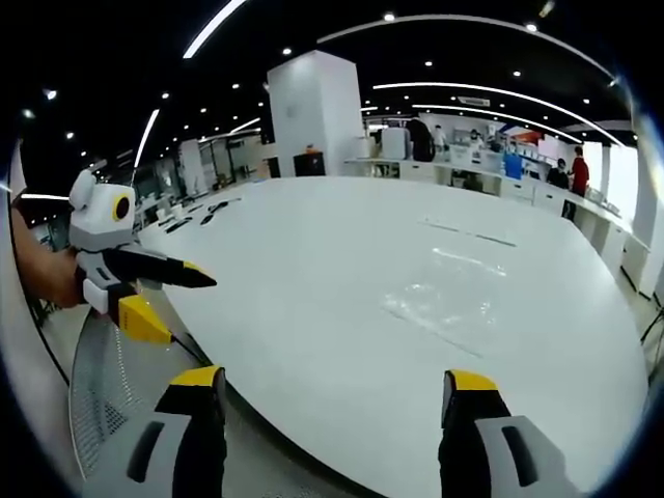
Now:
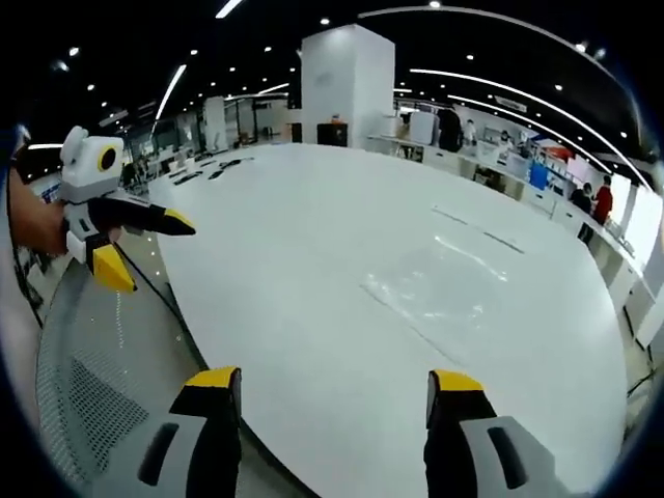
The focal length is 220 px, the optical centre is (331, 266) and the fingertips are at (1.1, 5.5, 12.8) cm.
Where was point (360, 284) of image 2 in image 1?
[380, 307]
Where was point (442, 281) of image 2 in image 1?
[449, 288]
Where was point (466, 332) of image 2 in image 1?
[482, 329]
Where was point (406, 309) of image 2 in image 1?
[424, 320]
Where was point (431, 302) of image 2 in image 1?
[445, 308]
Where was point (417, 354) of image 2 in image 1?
[443, 357]
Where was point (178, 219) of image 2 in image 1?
[199, 271]
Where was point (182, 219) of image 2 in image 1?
[201, 271]
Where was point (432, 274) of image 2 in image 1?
[439, 283]
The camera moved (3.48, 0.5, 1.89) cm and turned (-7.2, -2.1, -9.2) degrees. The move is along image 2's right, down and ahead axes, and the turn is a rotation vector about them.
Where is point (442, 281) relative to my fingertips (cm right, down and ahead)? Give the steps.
Same point in image 1: (449, 288)
Lens distortion: too large to triangulate
Depth ≈ 30.8 cm
Right of the camera ≈ 17.0 cm
Down from the camera ≈ 2.4 cm
Offset = (right, down, depth) - fingertips = (17.0, 2.4, 30.8) - (1.1, 5.5, 12.8) = (15.9, -3.1, 18.0) cm
If I closed now, would that point be between the fingertips? no
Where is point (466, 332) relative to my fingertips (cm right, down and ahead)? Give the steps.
Same point in image 1: (482, 329)
Lens distortion: too large to triangulate
Depth ≈ 23.3 cm
Right of the camera ≈ 17.1 cm
Down from the camera ≈ 8.5 cm
Offset = (right, down, depth) - fingertips = (17.1, 8.5, 23.3) - (1.1, 5.5, 12.8) = (16.0, 3.0, 10.5) cm
If I closed now, would that point be between the fingertips? no
